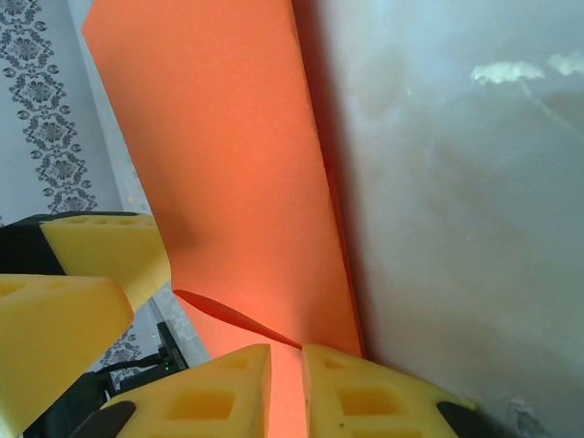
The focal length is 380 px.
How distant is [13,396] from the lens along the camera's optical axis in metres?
0.080

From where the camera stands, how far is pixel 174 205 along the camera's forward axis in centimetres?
11.9

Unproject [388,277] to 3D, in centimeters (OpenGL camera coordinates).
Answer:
(1.8, -1.1, -7.2)

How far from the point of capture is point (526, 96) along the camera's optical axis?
43 millimetres

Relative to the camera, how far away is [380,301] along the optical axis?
0.246 ft

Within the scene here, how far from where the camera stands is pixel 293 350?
9.8cm

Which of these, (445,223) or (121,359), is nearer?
(445,223)

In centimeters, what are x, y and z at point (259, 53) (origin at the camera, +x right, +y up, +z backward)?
(-0.6, 3.2, -7.2)

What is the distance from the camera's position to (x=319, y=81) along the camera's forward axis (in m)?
0.071

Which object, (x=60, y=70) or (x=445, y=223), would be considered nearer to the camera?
(x=445, y=223)

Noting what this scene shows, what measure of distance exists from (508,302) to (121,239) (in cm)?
13.5

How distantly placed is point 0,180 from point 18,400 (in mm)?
600

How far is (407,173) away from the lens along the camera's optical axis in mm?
61

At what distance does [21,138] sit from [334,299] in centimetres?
63.1

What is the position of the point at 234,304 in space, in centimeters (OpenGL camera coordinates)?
(-1.7, -2.5, -11.2)

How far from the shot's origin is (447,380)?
0.214ft

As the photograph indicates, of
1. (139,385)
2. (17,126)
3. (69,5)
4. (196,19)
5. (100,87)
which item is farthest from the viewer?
(17,126)

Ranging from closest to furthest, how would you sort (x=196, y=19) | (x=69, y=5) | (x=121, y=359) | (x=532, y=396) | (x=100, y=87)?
(x=532, y=396)
(x=196, y=19)
(x=100, y=87)
(x=69, y=5)
(x=121, y=359)

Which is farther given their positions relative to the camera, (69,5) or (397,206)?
(69,5)

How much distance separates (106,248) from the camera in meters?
0.147

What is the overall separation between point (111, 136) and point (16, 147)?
20.3 cm

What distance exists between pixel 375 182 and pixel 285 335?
1.97 inches

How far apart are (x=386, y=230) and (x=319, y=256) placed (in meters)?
0.016
